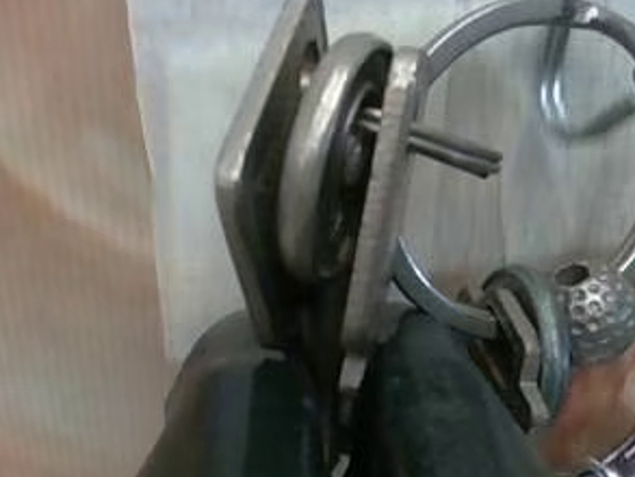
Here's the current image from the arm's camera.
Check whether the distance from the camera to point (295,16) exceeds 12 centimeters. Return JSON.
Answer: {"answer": false}
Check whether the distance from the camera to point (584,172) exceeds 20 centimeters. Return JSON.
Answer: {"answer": false}
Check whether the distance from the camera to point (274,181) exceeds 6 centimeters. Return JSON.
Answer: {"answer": true}
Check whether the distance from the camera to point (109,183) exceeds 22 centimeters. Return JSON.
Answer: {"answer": false}
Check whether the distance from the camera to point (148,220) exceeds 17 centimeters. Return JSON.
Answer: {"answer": false}
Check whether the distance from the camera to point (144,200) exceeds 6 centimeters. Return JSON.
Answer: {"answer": true}
